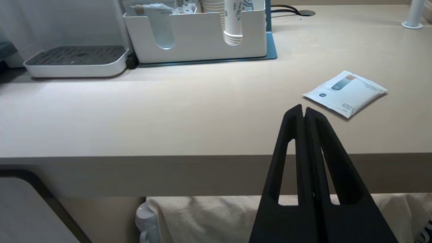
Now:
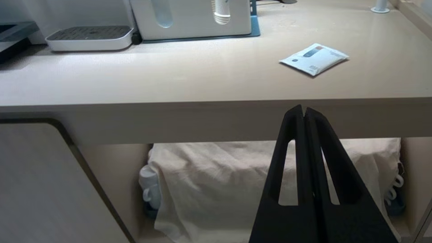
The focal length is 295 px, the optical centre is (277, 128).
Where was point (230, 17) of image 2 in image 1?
[242, 37]
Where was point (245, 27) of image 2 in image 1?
[259, 49]
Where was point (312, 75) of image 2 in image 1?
[346, 117]
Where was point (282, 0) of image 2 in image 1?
[299, 11]
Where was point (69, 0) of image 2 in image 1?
[54, 17]
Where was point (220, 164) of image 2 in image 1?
[229, 203]
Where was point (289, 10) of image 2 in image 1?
[308, 24]
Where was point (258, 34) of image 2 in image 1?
[274, 56]
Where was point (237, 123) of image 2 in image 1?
[252, 178]
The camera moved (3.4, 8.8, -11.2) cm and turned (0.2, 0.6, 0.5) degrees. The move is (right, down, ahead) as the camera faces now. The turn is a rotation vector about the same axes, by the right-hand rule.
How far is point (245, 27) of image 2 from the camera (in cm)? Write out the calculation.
Same point in image 1: (259, 49)
Lens distortion: small
Corrected for the turn = (259, 49) rotated by (-0.2, -0.6, -0.5) degrees = (255, 50)
Shift in y = 50 − 27 = 23 px
Pixels from centre = 50 − 128 = -78 px
Depth = (focal length × move down − pixels from centre × move ahead) / shift = (295 × 8.8 − (-78) × (-11.2)) / 23 = (2596 − 873.6) / 23 = 1722.4 / 23 = 74.9 cm
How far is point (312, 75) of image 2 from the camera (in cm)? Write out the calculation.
Same point in image 1: (346, 117)
Lens distortion: small
Corrected for the turn = (346, 117) rotated by (-0.2, -0.6, -0.5) degrees = (343, 117)
Shift in y = 117 − 75 = 42 px
Pixels from centre = 117 − 128 = -11 px
Depth = (focal length × move down − pixels from centre × move ahead) / shift = (295 × 8.8 − (-11) × (-11.2)) / 42 = (2596 − 123.2) / 42 = 2472.8 / 42 = 58.9 cm
